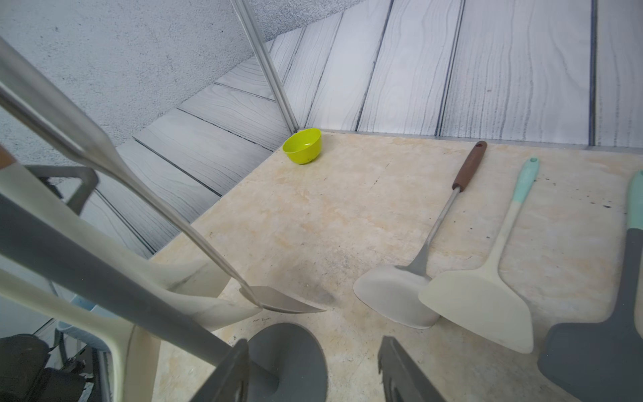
the spatula at (472, 297) forward distance from tips along the tool axis	11.7 centimetres.
the handle at (472, 162) from gripper fingertips	40.2 centimetres.
lateral move to align with the spatula at (472, 297)	Right by 16.4 centimetres.
